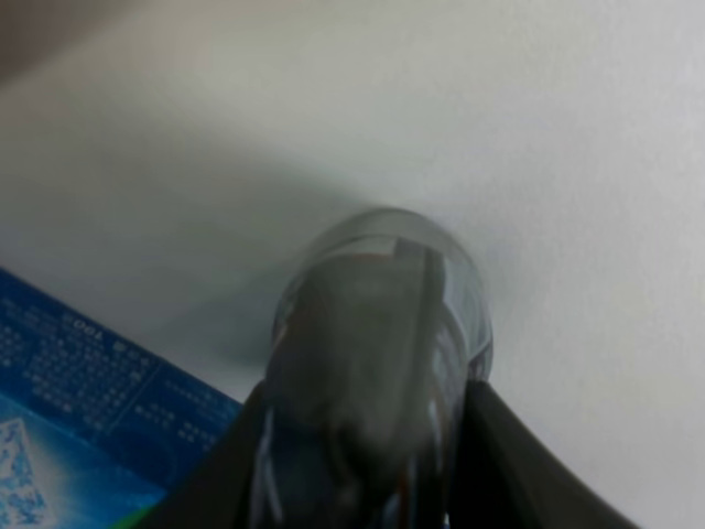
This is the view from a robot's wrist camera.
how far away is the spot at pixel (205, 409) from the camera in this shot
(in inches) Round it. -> roughly 7 in
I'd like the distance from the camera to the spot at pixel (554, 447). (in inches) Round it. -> roughly 7 in
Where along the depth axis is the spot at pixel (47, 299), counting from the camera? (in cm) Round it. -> roughly 18 cm
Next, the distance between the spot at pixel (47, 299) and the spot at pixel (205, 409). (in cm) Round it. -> roughly 5 cm
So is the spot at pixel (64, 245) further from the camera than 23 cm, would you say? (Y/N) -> N
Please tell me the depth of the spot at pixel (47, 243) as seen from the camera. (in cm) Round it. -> roughly 17 cm
